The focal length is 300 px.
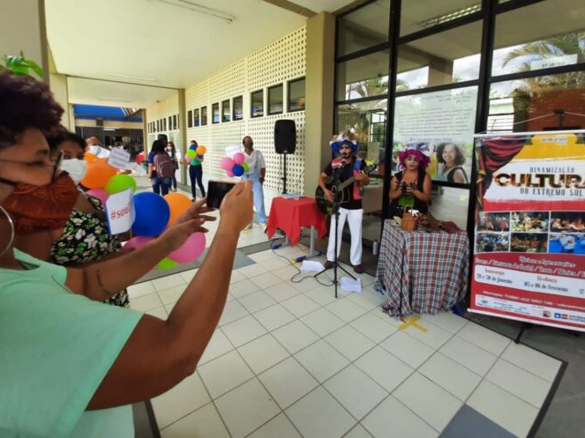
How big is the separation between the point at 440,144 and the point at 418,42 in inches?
54.9

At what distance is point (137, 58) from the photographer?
722cm

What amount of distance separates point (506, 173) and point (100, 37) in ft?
23.9

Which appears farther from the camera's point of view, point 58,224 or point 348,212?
point 348,212

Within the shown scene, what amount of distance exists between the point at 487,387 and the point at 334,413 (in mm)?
1092

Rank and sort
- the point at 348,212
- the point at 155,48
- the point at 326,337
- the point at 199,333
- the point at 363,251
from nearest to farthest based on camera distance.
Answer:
the point at 199,333 → the point at 326,337 → the point at 348,212 → the point at 363,251 → the point at 155,48

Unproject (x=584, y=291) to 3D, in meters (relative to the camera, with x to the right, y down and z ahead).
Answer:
(2.26, 0.56, 2.46)

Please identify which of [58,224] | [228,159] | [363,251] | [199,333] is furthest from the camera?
[228,159]

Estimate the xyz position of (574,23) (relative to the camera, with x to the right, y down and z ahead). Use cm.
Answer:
(260, -181, 291)

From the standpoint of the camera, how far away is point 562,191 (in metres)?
2.44

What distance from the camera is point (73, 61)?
7.50 metres

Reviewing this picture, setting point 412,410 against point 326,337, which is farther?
point 326,337

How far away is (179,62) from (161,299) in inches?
265

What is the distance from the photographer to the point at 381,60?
14.6 ft

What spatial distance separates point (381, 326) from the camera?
276cm

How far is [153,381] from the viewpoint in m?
0.48

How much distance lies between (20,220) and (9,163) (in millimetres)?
197

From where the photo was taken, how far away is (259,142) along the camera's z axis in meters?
6.90

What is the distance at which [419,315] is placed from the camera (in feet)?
9.69

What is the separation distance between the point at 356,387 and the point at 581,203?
2.20 m

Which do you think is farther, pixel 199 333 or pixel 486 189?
pixel 486 189

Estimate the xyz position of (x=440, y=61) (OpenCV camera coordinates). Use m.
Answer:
(1.81, -1.94, 3.80)

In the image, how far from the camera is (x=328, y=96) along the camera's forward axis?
198 inches
